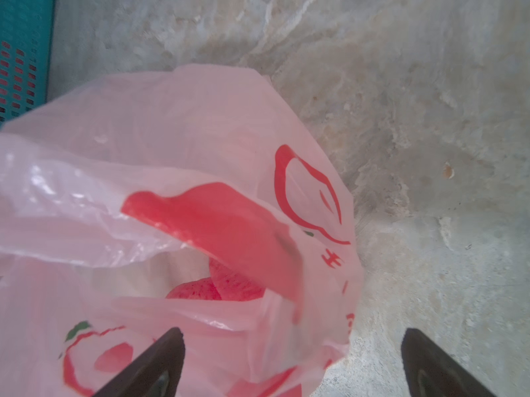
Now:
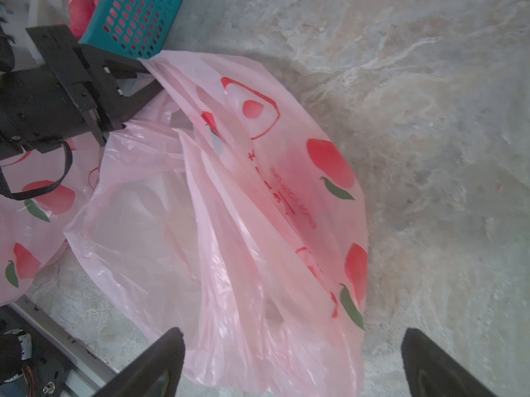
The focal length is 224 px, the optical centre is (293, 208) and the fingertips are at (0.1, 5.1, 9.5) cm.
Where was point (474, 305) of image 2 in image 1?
[443, 338]
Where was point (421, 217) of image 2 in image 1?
[357, 235]
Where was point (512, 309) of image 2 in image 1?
[495, 336]
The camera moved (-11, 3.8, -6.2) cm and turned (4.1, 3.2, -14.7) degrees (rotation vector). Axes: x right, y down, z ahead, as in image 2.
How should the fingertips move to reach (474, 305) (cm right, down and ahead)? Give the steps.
Same point in image 1: (443, 338)
Lens distortion: small
With the camera's turn undone = (443, 338) rotated by (-4.1, -3.2, 14.7) degrees = (393, 389)
Shift in y = 389 − 305 = 84 px
Pixels from centre = 389 − 208 = 181 px
Depth = (focal length × move down − pixels from centre × move ahead) ÷ shift = (224 × 3.8 − 181 × (-6.2)) ÷ 84 = (851.2 − (-1122.2)) ÷ 84 = 1973.4 ÷ 84 = 23.5 cm
Right of the camera ≈ 19.1 cm
Down from the camera ≈ 9.5 cm
Offset = (right, down, depth) − fingertips = (19.1, 9.5, 23.5) − (0.1, 5.1, 9.5) = (19.0, 4.4, 14.0) cm
Would the fingertips close on that exact spot? no
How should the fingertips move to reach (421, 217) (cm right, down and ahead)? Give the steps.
Same point in image 1: (357, 235)
Lens distortion: small
With the camera's turn undone = (357, 235) rotated by (-4.1, -3.2, 14.7) degrees = (334, 265)
Shift in x = 334 − 421 = -87 px
Pixels from centre = 334 − 293 = 41 px
Depth = (focal length × move right − pixels from centre × move ahead) ÷ shift = (224 × (-11) − 41 × (-6.2)) ÷ (-87) = (-2464 − (-254.2)) ÷ (-87) = -2209.8 ÷ (-87) = 25.4 cm
Right of the camera = (x − centre x) × depth ÷ focal length = (421 − 293) × 25.4 ÷ 224 = 14.5 cm
Down from the camera = (y − centre y) × depth ÷ focal length = (217 − 208) × 25.4 ÷ 224 = 1.0 cm
Offset = (right, down, depth) − fingertips = (14.5, 1.0, 25.4) − (0.1, 5.1, 9.5) = (14.4, -4.1, 15.9) cm
Would the fingertips close on that exact spot? no
